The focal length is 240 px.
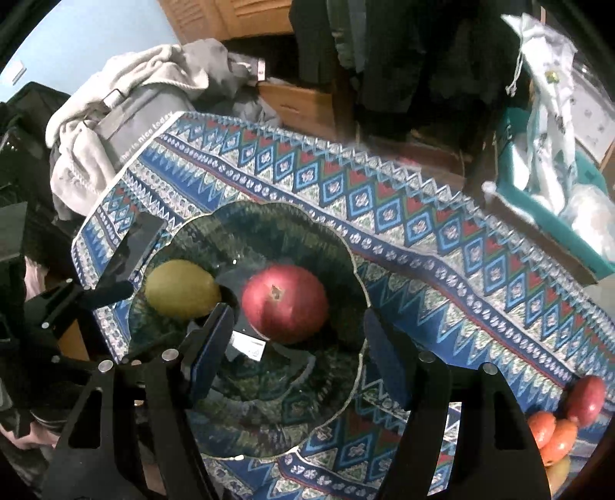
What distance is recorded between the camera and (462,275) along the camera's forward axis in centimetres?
17.6

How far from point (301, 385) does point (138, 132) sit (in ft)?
1.82

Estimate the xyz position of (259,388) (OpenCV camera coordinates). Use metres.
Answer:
(-0.035, 0.130, 0.193)

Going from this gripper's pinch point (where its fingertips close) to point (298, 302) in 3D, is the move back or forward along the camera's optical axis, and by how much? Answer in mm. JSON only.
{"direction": "forward", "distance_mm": 43}

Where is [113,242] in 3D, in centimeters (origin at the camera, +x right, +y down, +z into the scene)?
(-31.9, -1.1, 32.3)

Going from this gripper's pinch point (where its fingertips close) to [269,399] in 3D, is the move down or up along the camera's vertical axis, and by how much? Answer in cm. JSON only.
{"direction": "down", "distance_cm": 10.2}

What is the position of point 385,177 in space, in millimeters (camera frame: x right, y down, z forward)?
(98, -80, 245)

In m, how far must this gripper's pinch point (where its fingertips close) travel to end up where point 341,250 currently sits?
0.08

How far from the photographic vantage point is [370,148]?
0.63 meters

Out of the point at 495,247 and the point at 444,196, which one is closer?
the point at 495,247

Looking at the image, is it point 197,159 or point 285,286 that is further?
point 197,159

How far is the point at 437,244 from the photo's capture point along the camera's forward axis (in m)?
0.19

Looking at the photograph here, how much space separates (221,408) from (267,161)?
300mm

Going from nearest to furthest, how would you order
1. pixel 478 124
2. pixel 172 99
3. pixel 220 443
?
pixel 220 443 < pixel 478 124 < pixel 172 99

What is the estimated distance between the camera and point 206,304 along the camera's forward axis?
0.22 meters

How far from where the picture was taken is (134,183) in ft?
1.20

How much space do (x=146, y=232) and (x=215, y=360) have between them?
301 millimetres

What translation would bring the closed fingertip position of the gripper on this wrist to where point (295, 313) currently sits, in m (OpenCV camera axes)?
(-0.002, 0.011, 0.043)

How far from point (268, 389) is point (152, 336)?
0.14m

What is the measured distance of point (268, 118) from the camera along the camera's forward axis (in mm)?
766

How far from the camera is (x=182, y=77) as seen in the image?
38.9cm

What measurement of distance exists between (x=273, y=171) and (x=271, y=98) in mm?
628

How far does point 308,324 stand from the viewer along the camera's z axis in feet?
0.58

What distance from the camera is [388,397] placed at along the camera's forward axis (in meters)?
0.15

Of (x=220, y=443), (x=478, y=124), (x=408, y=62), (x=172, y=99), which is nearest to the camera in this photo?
(x=220, y=443)

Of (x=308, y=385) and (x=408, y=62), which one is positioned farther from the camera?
(x=408, y=62)

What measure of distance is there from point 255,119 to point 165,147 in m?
0.46
